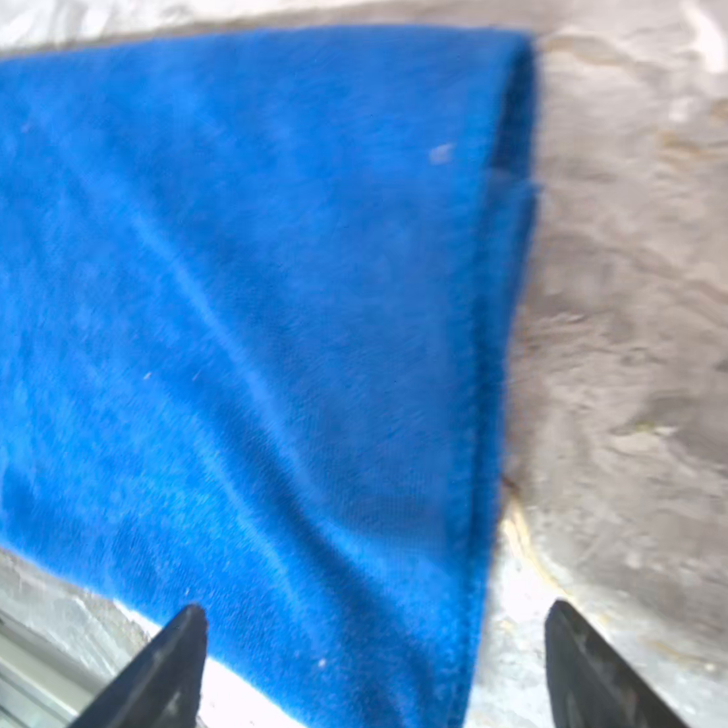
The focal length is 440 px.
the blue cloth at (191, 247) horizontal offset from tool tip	left: 4.9 centimeters
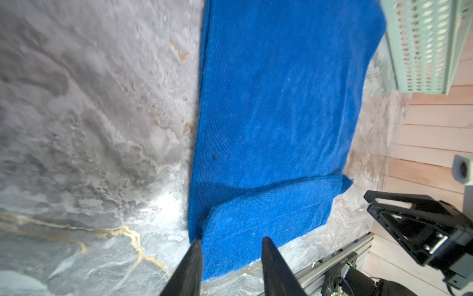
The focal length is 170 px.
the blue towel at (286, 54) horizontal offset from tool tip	right: 5.6 centimeters
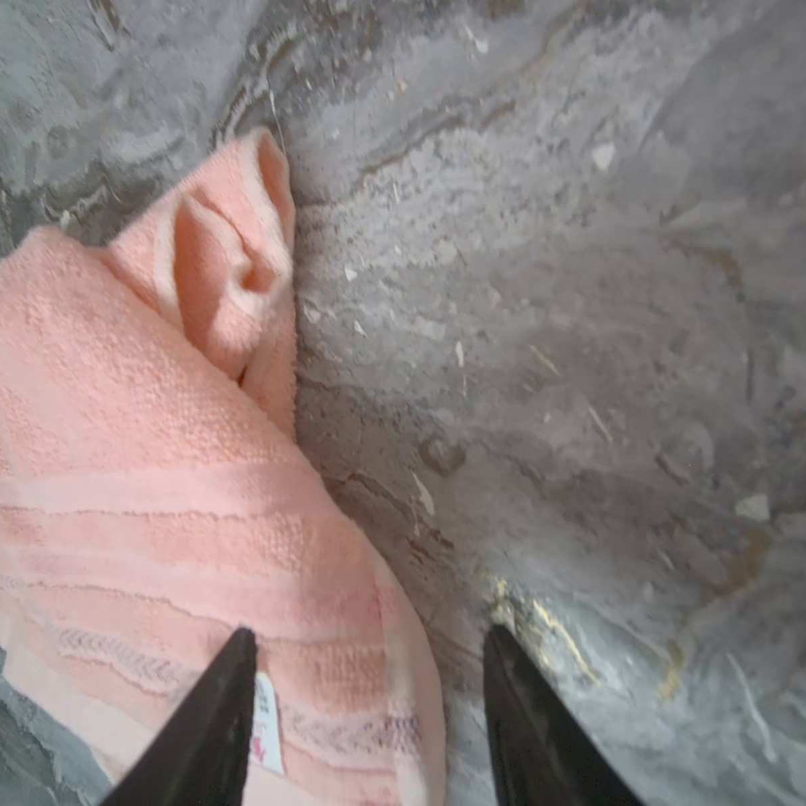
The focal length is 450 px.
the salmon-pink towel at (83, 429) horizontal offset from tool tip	left: 9.1 centimeters
